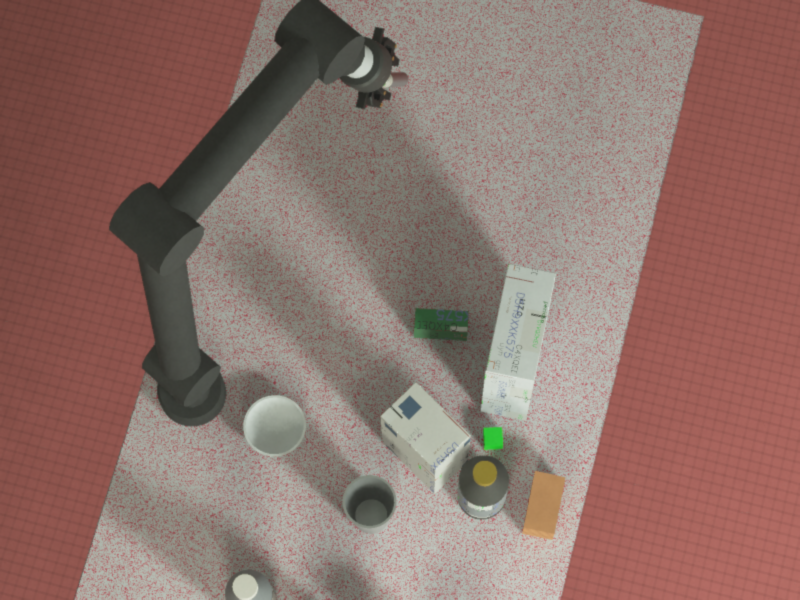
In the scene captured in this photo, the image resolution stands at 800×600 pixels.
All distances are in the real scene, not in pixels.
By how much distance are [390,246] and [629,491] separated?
968 millimetres

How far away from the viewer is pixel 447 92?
2.881 m

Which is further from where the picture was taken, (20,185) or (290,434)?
(20,185)

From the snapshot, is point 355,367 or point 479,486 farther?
point 355,367

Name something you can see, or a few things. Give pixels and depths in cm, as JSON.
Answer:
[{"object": "block", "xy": [493, 438], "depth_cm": 271.1}, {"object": "bowl", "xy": [274, 425], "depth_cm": 274.0}]

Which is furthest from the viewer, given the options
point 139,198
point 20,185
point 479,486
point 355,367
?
point 20,185

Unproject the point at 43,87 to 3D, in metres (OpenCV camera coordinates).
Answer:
(-0.665, -0.397, 3.818)

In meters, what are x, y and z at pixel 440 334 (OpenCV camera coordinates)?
(0.054, 0.046, 2.752)

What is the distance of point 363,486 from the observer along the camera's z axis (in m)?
2.654

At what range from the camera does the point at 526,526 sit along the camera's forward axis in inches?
104.56

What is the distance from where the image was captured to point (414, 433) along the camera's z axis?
2580 millimetres

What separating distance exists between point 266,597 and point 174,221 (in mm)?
610

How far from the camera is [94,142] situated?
12.420 feet

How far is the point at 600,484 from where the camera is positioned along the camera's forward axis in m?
3.592

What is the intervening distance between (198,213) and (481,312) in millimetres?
694

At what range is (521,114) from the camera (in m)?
2.870

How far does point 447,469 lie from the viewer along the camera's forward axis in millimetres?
2642

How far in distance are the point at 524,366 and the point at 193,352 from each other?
1.346ft
